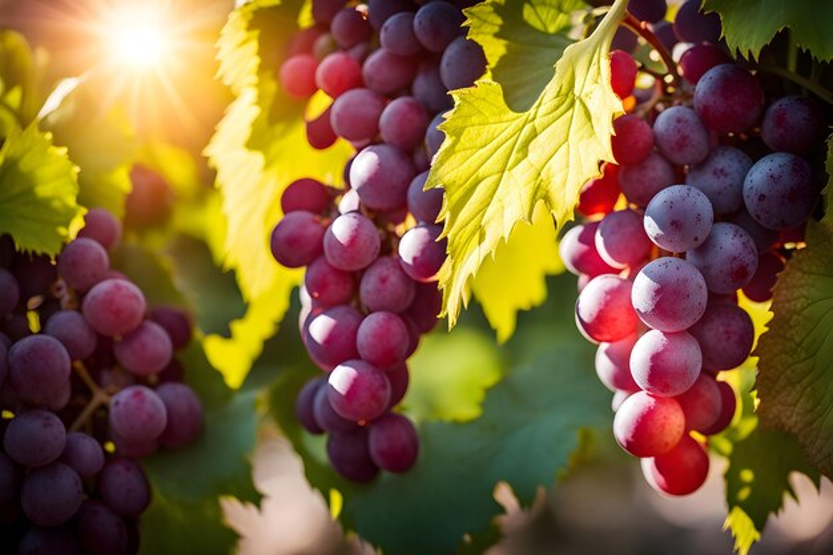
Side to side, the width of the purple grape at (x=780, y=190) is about 1.9 cm.
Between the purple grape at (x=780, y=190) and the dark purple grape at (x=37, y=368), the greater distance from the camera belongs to the dark purple grape.
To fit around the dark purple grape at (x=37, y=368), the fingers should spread 1.9 cm.
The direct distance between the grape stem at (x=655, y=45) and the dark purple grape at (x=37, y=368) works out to 19.8 cm.
